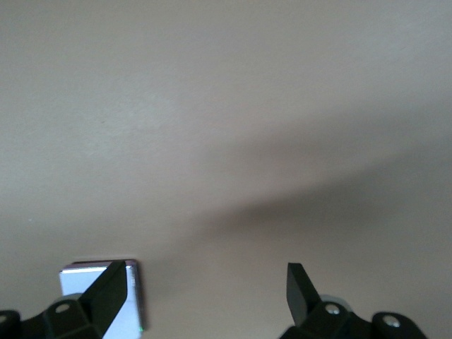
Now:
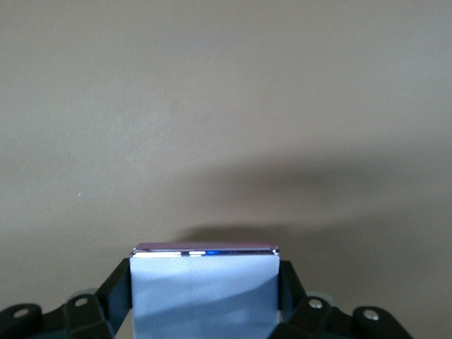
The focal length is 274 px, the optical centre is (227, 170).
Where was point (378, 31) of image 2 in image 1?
[222, 93]
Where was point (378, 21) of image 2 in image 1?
[221, 86]
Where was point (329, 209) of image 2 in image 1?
[200, 221]
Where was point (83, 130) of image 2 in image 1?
[25, 177]
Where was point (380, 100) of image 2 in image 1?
[228, 143]
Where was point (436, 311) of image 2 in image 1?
[281, 285]
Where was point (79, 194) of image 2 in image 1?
[29, 221]
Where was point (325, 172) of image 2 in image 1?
[195, 196]
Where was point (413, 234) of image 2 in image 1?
[261, 234]
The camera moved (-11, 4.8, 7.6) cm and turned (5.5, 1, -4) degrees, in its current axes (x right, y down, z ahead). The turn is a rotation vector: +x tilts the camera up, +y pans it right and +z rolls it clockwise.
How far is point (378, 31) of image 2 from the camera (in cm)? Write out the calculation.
Match in image 1: (222, 93)
Lens distortion: small
With the camera's turn undone = (222, 93) rotated by (-5.5, -1, 4) degrees = (222, 120)
Parallax in x = 222 - 378 = -156 px
Pixels from centre = 222 - 227 = -5 px
Depth = (focal length * move right - pixels from centre * move ahead) / parallax = (274 * (-11) - (-5) * 7.6) / (-156) = (-3014 - (-38)) / (-156) = -2976 / (-156) = 19.1 cm
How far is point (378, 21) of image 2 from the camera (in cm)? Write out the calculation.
Match in image 1: (221, 86)
Lens distortion: small
With the camera's turn undone = (221, 86) rotated by (-5.5, -1, 4) degrees = (221, 114)
Parallax in x = 221 - 378 = -157 px
Pixels from centre = 221 - 227 = -6 px
Depth = (focal length * move right - pixels from centre * move ahead) / parallax = (274 * (-11) - (-6) * 7.6) / (-157) = (-3014 - (-45.6)) / (-157) = -2968.4 / (-157) = 18.9 cm
